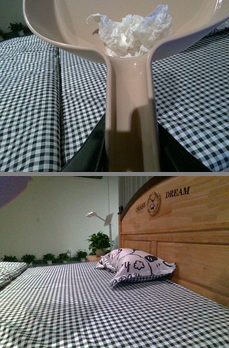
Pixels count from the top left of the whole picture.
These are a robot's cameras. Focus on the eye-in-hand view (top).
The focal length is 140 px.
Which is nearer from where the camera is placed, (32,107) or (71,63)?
(32,107)

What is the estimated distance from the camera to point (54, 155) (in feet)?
1.196

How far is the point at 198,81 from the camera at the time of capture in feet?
1.869

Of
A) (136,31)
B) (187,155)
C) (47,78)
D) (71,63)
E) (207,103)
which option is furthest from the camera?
(71,63)

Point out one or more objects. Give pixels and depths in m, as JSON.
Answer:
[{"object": "beige plastic dustpan", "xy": [65, 29], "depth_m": 0.183}, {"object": "black-and-white checked bedsheet", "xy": [32, 108], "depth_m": 0.485}]

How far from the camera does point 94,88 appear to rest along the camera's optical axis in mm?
640

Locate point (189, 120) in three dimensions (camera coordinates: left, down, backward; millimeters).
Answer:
(-232, 101, -440)

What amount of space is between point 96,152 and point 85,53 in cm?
6.4

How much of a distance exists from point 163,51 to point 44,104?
1.632 feet

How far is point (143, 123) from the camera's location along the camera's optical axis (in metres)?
0.081

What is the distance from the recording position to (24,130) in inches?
16.57

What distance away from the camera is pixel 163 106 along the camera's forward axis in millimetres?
501

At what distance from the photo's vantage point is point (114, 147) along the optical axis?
0.250 feet

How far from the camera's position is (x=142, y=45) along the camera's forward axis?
14.1cm

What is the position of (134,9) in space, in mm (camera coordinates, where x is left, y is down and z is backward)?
(-25, -93, -168)

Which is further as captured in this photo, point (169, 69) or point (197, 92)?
point (169, 69)

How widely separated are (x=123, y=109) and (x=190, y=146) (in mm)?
381

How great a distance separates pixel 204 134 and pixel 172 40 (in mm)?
414
